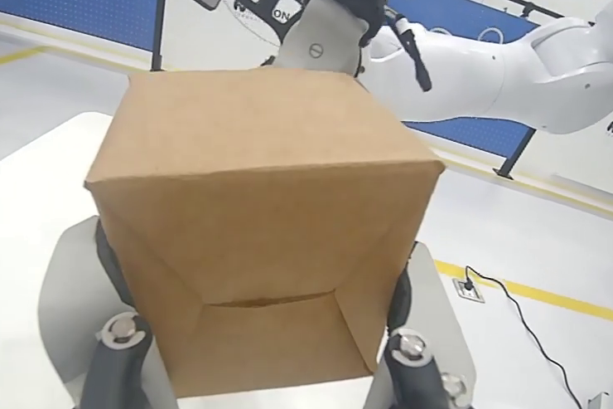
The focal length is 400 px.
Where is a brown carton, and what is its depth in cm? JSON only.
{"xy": [260, 177], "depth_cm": 8.8}
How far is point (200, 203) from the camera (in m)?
0.089
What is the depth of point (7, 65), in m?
2.430
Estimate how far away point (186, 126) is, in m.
0.103
